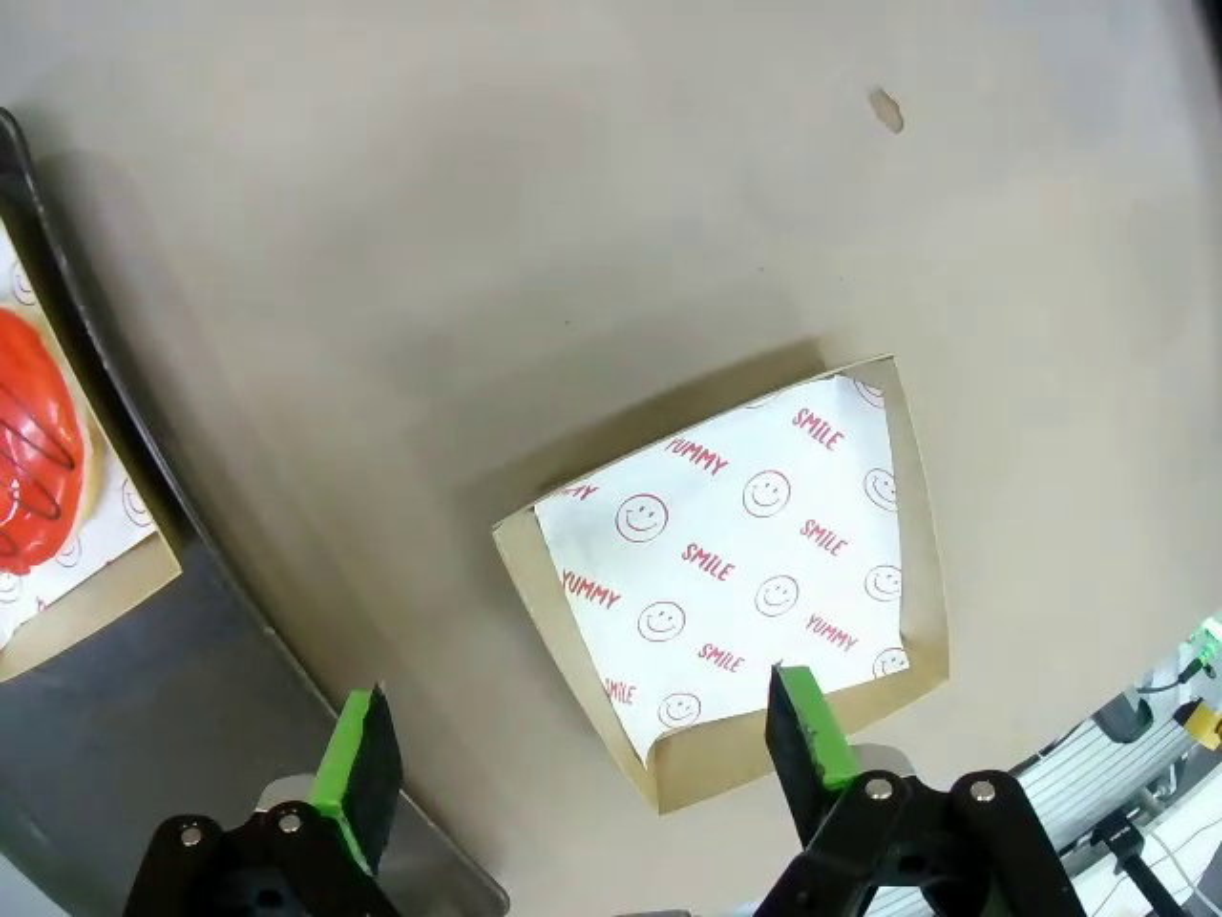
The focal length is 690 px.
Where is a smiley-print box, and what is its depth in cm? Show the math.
Location: (850, 600)
Opposite edges: (553, 656), (926, 493)
Apparent span = √((926 - 553)² + (656 - 493)²) = 407 px
Actual span ≈ 14.0 cm
Distance = focal length · actual span / apparent span = 690 · 14.0 / 407 = 23.7 cm
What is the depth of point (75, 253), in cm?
17.7
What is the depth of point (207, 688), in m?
0.235
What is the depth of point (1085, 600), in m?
0.293
